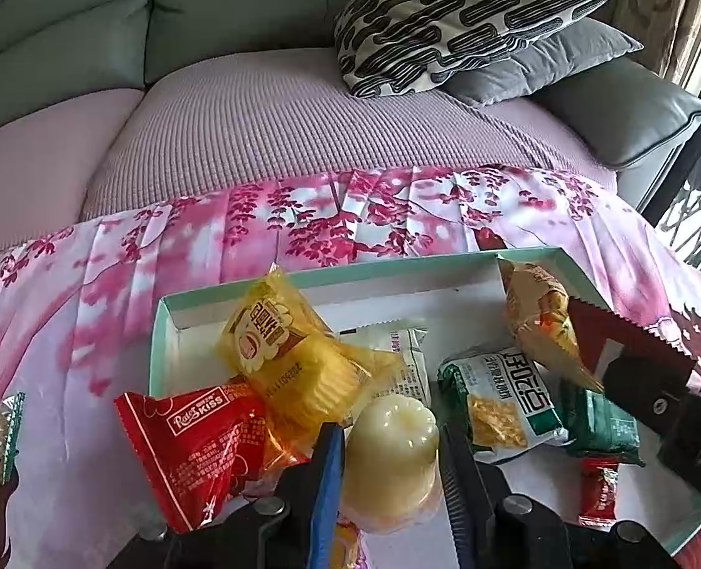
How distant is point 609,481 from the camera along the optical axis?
0.503ft

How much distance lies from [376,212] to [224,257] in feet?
0.424

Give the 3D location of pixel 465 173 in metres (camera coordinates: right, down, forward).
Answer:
(0.120, -0.121, 0.390)

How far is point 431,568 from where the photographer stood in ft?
0.465

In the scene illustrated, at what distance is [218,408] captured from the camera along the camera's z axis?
146mm

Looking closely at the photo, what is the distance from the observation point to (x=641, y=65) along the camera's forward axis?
0.502 meters

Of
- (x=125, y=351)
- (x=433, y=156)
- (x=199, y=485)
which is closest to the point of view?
(x=199, y=485)

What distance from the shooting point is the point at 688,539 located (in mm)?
125

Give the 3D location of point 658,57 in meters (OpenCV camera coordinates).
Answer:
(0.640, -0.540, 0.532)

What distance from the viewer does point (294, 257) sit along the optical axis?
0.898ft

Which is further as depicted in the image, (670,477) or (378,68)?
(378,68)

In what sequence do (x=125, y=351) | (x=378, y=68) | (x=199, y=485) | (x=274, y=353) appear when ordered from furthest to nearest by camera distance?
(x=378, y=68) > (x=125, y=351) > (x=274, y=353) > (x=199, y=485)

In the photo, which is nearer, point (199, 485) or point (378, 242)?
point (199, 485)

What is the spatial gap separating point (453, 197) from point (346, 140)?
0.461 feet

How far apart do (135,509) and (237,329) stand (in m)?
0.111

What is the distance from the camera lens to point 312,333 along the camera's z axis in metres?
0.158

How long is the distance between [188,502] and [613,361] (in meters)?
0.172

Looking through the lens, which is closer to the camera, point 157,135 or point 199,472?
point 199,472

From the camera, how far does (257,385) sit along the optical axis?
157mm

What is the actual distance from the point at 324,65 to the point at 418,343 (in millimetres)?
546

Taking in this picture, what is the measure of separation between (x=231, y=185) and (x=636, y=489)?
16.10 inches

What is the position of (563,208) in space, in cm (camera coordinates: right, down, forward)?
(22.4, -8.8, 36.3)

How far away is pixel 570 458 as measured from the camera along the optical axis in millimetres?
180
